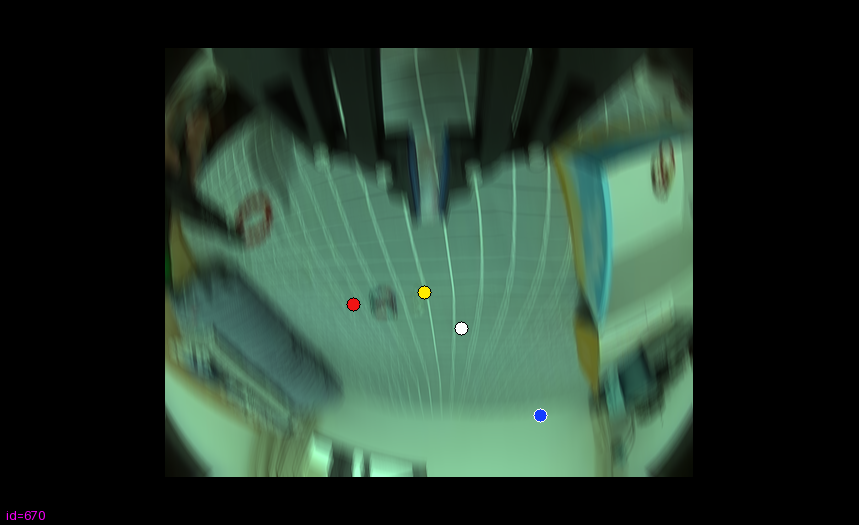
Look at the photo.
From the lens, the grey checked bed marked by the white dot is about four hundred forty-two millimetres away.
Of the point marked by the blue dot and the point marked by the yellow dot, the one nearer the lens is the point marked by the yellow dot.
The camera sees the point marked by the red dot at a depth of four hundred thirty-five millimetres.
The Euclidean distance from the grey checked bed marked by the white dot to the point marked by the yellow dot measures one hundred forty-five millimetres.
